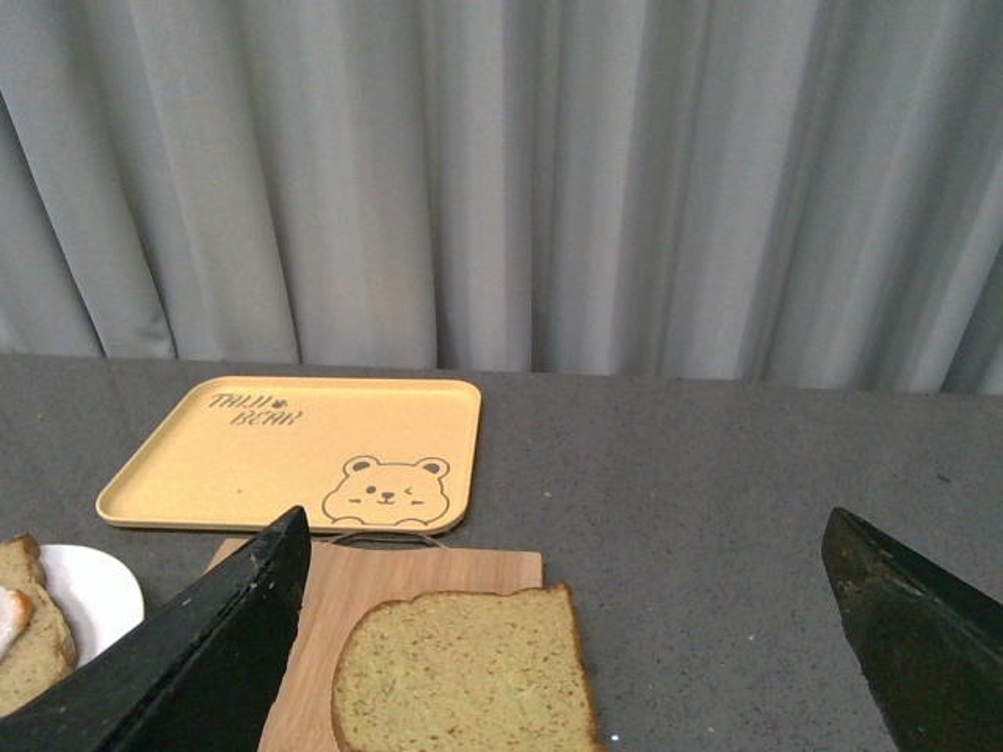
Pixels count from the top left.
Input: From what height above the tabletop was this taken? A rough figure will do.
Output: It's 35 cm up.
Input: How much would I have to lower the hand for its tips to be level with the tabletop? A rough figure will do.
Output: The drop is 28 cm.
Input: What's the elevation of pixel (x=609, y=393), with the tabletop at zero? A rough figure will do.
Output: Its height is 0 cm.
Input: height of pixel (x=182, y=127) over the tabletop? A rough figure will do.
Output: It's 27 cm up.
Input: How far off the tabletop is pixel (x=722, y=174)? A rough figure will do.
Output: It's 22 cm up.
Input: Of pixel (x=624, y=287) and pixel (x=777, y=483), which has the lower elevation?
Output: It's pixel (x=777, y=483).
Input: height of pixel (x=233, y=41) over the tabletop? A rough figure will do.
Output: Its height is 34 cm.
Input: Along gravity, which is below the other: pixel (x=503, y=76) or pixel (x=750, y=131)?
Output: Pixel (x=750, y=131) is lower.
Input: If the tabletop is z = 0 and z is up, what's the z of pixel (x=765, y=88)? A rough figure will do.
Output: Its height is 30 cm.
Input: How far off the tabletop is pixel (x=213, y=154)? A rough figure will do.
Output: Its height is 24 cm.
